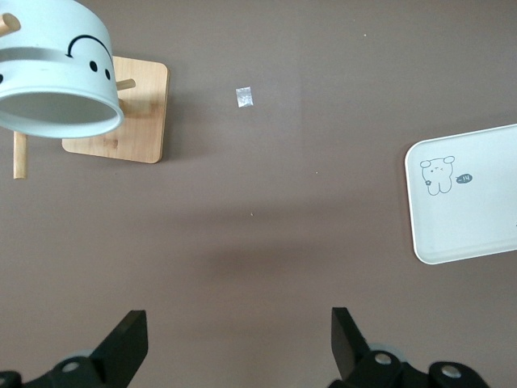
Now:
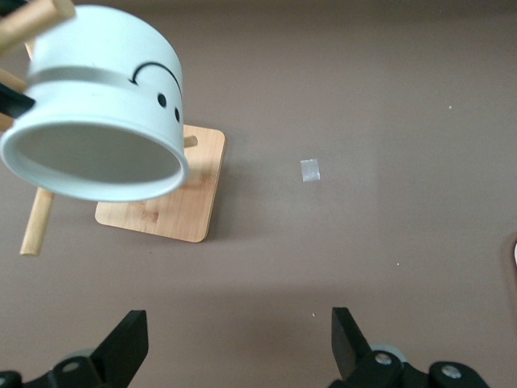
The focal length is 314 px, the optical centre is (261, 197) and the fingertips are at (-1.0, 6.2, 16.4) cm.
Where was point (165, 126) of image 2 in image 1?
[99, 86]
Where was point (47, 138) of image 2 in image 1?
[15, 98]
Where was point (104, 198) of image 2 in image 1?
[65, 136]
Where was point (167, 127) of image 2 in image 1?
[101, 87]
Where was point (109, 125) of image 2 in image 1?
[57, 92]
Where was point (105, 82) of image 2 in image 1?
[48, 59]
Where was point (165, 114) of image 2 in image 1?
[97, 76]
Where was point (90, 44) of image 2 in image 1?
[31, 27]
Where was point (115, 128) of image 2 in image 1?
[61, 93]
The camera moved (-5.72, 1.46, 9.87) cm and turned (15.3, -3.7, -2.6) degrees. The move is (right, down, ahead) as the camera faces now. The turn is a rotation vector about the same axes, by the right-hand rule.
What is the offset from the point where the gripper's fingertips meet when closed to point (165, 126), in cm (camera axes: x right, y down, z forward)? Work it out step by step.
In image 1: (99, 86)
Lens distortion: small
Corrected for the turn = (99, 86) rotated by (-15.3, 3.7, 2.6) degrees = (135, 170)
Shift in y = 170 - 126 = 44 px
Pixels from centre = 170 - 197 = -27 px
Depth = (focal length * move down - pixels from centre * move ahead) / shift = (314 * 1.46 - (-27) * 9.87) / 44 = (458.44 - (-266.49)) / 44 = 724.93 / 44 = 16.5 cm
Right of the camera = (x - centre x) * depth / focal length = (165 - 261) * 16.5 / 314 = -5.0 cm
Down from the camera = (y - centre y) * depth / focal length = (126 - 197) * 16.5 / 314 = -3.7 cm
Offset = (right, down, depth) - fingertips = (-5.0, -3.7, 16.5) - (-1.0, 6.2, 16.4) = (-4.0, -9.9, 0.1) cm
Between the fingers? no
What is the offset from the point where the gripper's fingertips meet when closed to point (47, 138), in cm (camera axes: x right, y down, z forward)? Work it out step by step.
In image 1: (15, 98)
Lens distortion: small
Corrected for the turn = (15, 98) rotated by (-15.3, 3.7, 2.6) degrees = (59, 178)
Shift in y = 178 - 138 = 40 px
Pixels from centre = 178 - 197 = -19 px
Depth = (focal length * move down - pixels from centre * move ahead) / shift = (314 * 1.46 - (-19) * 9.87) / 40 = (458.44 - (-187.53)) / 40 = 645.97 / 40 = 16.1 cm
Right of the camera = (x - centre x) * depth / focal length = (47 - 261) * 16.1 / 314 = -11.0 cm
Down from the camera = (y - centre y) * depth / focal length = (138 - 197) * 16.1 / 314 = -3.0 cm
Offset = (right, down, depth) - fingertips = (-11.0, -3.0, 16.1) - (-1.0, 6.2, 16.4) = (-10.0, -9.2, -0.3) cm
Between the fingers? no
